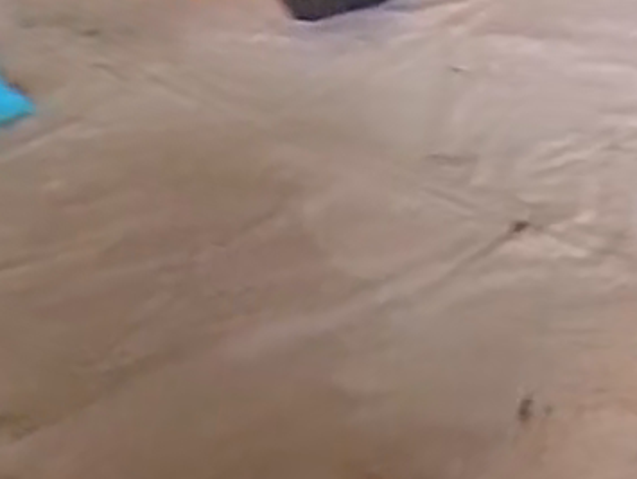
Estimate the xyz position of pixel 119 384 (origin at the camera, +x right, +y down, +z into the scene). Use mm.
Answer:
(-103, 75, 612)

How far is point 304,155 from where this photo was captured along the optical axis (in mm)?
810

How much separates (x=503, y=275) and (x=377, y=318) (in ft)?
0.256

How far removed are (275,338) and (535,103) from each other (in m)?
0.302

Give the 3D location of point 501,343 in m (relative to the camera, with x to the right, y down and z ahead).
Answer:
(0.094, 0.053, 0.605)

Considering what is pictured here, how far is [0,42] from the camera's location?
1.001 meters

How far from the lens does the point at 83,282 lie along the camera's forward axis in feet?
2.255

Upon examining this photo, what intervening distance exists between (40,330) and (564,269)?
291mm

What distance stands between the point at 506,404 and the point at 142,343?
0.662 feet

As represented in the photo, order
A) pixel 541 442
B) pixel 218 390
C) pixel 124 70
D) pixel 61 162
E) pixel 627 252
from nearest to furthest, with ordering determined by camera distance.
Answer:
pixel 541 442, pixel 218 390, pixel 627 252, pixel 61 162, pixel 124 70

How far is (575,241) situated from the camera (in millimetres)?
686

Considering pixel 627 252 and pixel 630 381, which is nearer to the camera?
pixel 630 381

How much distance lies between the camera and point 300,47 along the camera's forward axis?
95.2 cm

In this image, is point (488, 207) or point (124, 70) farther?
point (124, 70)

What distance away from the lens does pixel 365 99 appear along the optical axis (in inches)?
34.32

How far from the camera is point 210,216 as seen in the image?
2.469 feet

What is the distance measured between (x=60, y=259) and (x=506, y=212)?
271 millimetres

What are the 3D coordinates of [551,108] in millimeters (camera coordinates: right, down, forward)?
(162, -91, 823)

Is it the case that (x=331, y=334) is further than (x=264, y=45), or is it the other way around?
(x=264, y=45)

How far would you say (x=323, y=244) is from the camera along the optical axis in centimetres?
72.0

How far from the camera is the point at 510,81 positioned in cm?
86.9

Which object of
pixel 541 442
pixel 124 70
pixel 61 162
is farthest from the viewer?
pixel 124 70

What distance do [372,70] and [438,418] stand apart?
405mm
